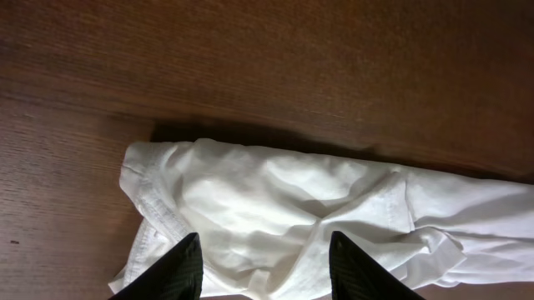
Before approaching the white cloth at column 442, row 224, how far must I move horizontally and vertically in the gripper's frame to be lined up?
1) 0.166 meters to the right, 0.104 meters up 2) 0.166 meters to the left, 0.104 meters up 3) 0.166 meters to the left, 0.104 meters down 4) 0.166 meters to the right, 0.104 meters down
4)
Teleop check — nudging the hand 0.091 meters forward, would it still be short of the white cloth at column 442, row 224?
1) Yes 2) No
1)
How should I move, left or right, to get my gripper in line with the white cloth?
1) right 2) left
1)
